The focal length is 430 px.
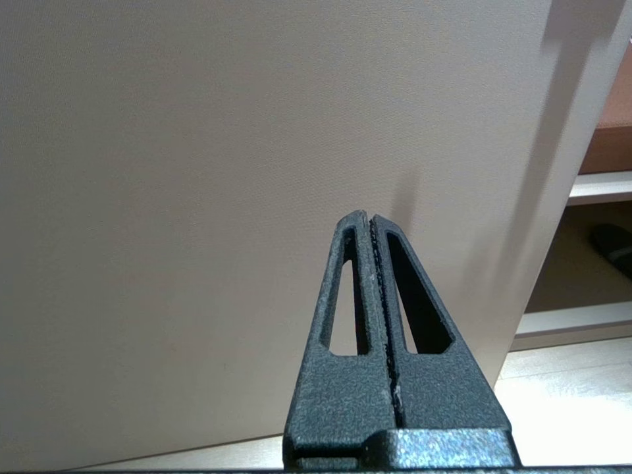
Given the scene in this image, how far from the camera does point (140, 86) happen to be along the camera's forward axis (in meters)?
0.40

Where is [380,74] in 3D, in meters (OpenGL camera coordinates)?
(0.063, 0.160, -0.420)

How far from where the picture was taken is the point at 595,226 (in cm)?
112.0

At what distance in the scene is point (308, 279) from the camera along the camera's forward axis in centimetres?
57.9

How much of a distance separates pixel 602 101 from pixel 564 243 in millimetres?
731

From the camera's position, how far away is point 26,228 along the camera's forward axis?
47.7cm

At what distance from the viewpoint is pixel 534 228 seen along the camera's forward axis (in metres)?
0.58

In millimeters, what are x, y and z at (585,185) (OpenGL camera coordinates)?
(441, 83, -686)

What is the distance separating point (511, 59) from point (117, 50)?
372mm

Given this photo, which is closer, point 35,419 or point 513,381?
point 35,419

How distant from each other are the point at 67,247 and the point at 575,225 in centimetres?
118.8

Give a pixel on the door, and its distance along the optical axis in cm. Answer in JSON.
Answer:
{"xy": [205, 197], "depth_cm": 48.1}

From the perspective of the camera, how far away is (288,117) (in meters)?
0.43

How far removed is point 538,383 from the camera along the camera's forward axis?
2.892 ft

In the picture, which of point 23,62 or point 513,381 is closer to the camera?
point 23,62

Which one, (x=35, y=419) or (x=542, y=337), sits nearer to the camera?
(x=35, y=419)

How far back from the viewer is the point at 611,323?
0.92 meters

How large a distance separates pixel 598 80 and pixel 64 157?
0.56m
